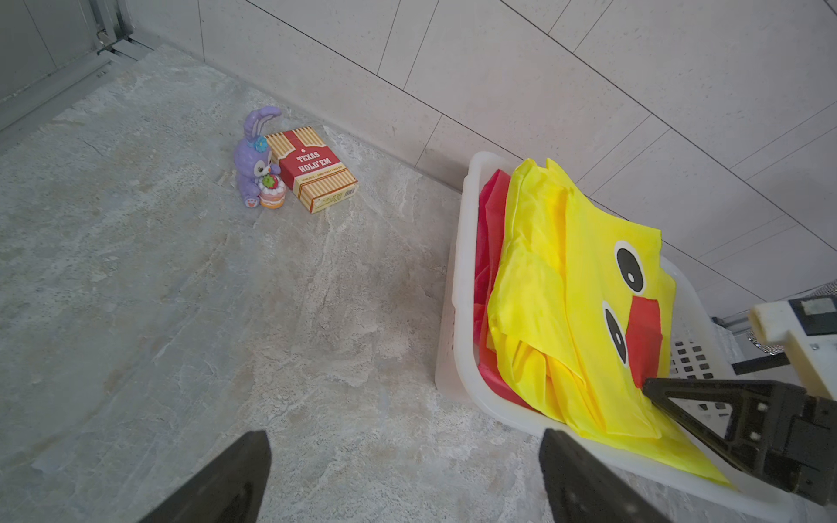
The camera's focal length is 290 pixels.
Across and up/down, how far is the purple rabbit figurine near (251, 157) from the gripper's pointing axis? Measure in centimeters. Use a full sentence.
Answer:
Aligning the claw with the purple rabbit figurine near (251, 157) in the end effector's frame takes 13.8 cm to the left and 5.5 cm up.
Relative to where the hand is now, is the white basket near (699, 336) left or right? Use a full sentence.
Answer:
The side of the gripper that the white basket near (699, 336) is on is the right.
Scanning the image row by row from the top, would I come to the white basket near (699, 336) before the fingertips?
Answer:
Yes.
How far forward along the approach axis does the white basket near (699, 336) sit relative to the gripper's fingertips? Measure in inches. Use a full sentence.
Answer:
Looking down the gripper's axis, the fingertips are behind the white basket near (699, 336) by 8.1 in.
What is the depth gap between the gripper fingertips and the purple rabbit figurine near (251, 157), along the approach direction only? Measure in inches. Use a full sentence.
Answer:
The fingertips would draw even with the purple rabbit figurine near (251, 157) after a forward move of 8.1 in.
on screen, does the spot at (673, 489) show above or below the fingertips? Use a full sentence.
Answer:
In the camera image, the spot at (673, 489) is below the fingertips.
